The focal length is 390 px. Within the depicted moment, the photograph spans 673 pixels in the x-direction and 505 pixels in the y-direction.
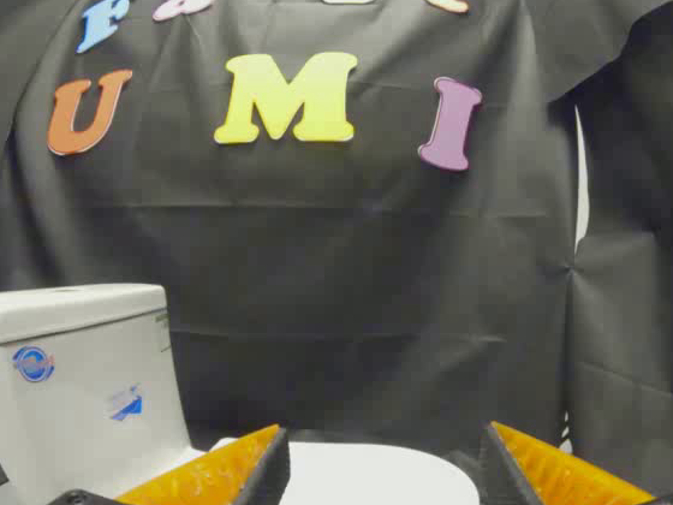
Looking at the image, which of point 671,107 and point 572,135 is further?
point 572,135

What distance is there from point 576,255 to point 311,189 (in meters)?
0.78

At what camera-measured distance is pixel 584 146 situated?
0.87 meters

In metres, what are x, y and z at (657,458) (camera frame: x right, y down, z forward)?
(0.632, 0.472, 0.457)

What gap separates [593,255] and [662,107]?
505mm

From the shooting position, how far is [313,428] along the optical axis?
1136mm

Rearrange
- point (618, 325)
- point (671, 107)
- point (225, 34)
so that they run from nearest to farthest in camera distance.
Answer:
point (671, 107), point (618, 325), point (225, 34)

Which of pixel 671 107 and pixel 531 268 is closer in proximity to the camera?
pixel 671 107

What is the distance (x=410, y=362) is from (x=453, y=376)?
0.484 feet

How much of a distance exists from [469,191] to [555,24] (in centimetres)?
70.4

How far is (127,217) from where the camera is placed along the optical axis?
1.08m

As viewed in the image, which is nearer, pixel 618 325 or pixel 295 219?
pixel 618 325

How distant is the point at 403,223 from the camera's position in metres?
1.09

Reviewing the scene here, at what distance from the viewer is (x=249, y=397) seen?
113.4 cm

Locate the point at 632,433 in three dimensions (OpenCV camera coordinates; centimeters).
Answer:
(64.8, 45.9, 57.8)

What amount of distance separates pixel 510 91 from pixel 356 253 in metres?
0.75

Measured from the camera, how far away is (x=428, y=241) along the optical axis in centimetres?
109.3

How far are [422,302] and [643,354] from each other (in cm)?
64.4

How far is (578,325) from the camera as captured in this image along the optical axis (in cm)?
88.7

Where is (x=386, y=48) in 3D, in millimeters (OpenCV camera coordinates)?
(127, -732, 1040)

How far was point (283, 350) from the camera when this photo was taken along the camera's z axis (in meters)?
1.12

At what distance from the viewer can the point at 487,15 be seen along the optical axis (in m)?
1.03

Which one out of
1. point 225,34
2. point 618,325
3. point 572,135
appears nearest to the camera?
point 618,325
